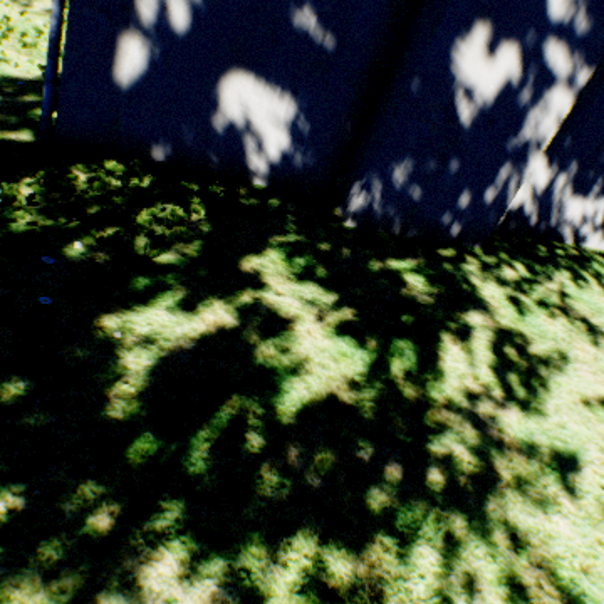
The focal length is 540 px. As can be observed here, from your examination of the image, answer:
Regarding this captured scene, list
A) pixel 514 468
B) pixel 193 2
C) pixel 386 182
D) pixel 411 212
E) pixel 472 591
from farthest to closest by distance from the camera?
pixel 411 212 > pixel 386 182 > pixel 193 2 > pixel 514 468 > pixel 472 591

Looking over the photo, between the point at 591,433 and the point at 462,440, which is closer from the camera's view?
the point at 462,440

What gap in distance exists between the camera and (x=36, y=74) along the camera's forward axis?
632 cm

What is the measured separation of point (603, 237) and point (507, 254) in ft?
7.95

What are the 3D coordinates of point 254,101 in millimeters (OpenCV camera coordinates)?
(-495, -2098, 5407)

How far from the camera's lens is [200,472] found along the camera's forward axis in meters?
3.13

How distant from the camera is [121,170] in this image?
5.25 metres

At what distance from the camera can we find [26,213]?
421 centimetres

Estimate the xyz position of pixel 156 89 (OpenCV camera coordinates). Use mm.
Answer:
(-1415, -2087, 5091)

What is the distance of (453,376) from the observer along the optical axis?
460 cm

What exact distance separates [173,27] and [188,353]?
306 centimetres

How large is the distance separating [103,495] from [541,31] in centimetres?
542

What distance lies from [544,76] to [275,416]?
14.7ft

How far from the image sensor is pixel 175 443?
3.21 m

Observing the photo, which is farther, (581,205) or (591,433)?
(581,205)

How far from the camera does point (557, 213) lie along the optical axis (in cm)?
768

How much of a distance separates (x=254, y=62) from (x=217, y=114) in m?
0.65

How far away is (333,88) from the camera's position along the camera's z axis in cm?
552

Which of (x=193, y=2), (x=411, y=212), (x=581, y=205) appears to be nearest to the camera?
(x=193, y=2)

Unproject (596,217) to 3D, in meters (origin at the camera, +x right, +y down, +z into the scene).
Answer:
(4.46, -1.31, 7.94)

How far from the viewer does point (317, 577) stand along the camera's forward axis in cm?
291

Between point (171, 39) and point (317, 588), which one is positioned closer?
point (317, 588)

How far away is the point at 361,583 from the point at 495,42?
4.75 metres
